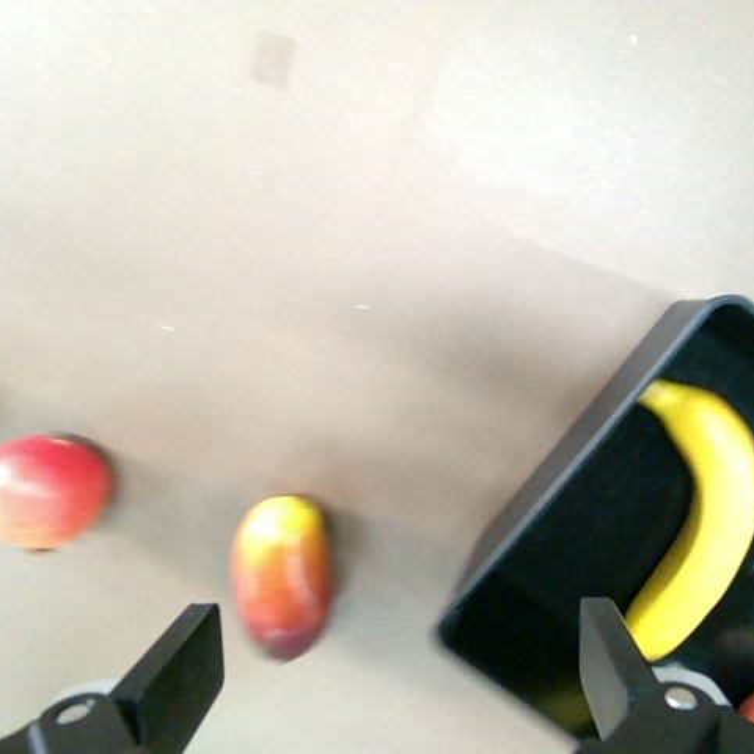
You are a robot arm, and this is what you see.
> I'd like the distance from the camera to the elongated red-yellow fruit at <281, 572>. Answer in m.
0.411 m
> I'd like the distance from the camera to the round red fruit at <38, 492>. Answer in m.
0.414 m
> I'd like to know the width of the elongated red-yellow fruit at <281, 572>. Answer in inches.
2.8 in
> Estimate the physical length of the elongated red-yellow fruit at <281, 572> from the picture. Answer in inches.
4.5 in
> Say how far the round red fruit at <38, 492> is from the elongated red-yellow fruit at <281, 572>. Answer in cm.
17.6 cm
